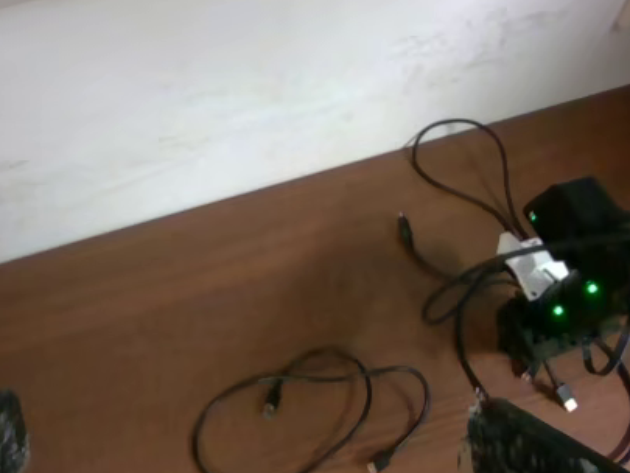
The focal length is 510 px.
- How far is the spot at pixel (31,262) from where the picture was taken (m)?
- 0.709m or so.
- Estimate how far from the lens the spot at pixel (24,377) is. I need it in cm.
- Roughly 60.9cm.
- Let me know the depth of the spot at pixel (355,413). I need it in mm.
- It's roughly 594mm from the lens.
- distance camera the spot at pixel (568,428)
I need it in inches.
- It's 23.2in away.
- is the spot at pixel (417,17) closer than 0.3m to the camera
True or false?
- false
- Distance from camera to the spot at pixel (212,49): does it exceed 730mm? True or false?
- false
